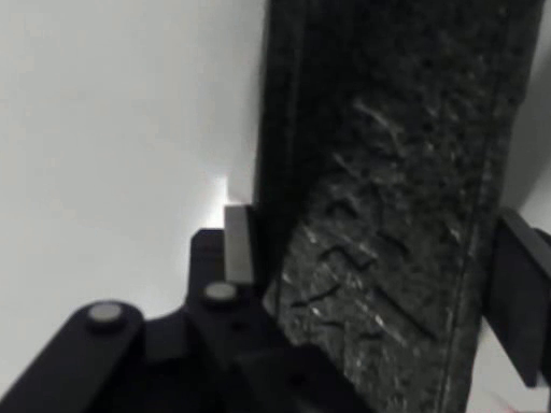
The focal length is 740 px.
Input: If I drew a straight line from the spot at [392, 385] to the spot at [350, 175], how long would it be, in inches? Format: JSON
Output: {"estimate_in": 1.9}
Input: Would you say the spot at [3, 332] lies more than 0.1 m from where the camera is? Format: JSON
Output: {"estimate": true}
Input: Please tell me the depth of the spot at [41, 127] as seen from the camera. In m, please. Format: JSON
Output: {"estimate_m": 0.179}
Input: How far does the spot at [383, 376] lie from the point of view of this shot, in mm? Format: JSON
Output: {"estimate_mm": 164}
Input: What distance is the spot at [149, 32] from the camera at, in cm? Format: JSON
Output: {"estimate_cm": 16.8}
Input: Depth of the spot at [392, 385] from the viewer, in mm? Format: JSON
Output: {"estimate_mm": 165}
